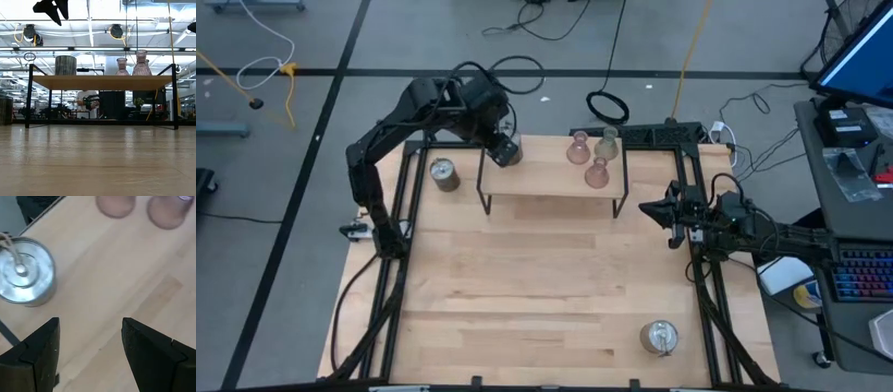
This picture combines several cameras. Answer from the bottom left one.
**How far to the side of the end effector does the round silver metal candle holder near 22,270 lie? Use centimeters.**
Left: 6.5 centimeters.

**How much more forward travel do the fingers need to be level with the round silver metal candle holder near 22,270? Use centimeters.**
Approx. 10.1 centimeters.

